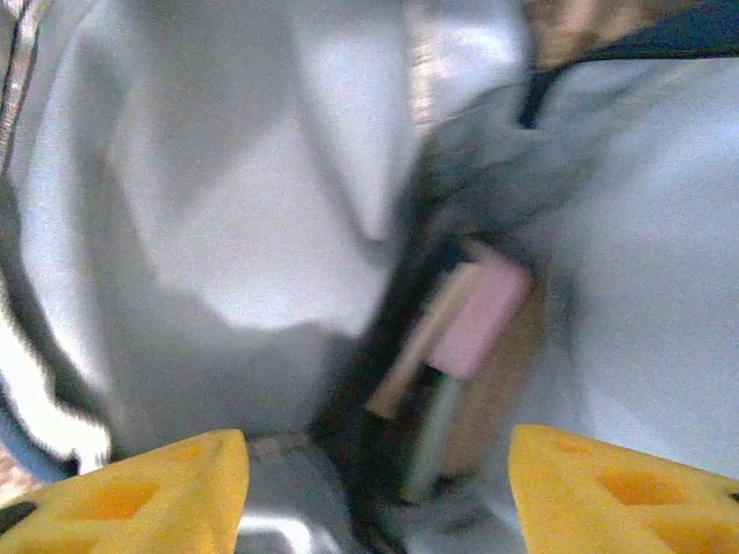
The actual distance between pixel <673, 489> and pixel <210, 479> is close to 7.2 cm.
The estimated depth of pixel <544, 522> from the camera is 7.7 cm.
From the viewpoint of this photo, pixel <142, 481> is 7.1 cm away.
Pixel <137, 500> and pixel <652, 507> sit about 7.7 cm from each other.
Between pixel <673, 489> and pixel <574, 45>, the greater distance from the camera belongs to pixel <574, 45>.
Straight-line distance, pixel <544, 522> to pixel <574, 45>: 54.7 cm.
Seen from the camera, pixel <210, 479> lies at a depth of 7.5 cm.
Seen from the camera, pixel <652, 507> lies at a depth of 6.0 cm.
